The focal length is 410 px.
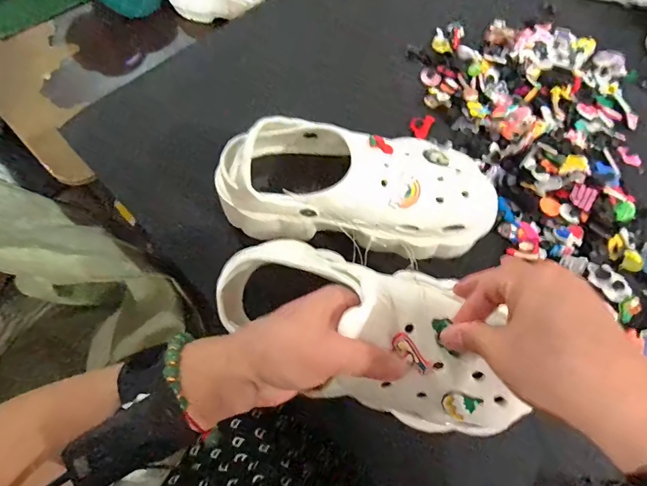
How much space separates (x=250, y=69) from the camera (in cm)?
60.8

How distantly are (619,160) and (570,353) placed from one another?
41.7cm

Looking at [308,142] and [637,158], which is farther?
[637,158]

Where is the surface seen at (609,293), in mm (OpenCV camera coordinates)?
(292, 52, 419)

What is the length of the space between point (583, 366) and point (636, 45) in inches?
24.06

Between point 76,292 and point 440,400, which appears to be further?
point 76,292

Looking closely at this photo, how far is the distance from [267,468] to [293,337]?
308 mm

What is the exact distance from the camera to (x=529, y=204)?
45.4 centimetres

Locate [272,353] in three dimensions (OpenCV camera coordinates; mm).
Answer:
(-31, 69, 254)

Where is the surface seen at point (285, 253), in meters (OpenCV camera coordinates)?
(-0.031, 0.009, 0.339)

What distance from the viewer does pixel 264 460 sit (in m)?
0.484

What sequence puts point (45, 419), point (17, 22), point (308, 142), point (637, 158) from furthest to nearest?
point (17, 22), point (637, 158), point (308, 142), point (45, 419)

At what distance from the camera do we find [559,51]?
1.788ft

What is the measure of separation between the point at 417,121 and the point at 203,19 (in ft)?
1.427

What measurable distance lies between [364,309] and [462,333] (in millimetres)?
69

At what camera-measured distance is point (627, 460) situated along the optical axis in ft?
0.565

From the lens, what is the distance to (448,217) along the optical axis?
37.4cm

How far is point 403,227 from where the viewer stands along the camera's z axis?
38.0 centimetres

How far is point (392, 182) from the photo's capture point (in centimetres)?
36.8

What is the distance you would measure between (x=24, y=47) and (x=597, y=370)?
84.4 cm

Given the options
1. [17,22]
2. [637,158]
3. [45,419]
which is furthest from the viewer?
[17,22]

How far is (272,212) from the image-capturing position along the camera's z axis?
1.293ft
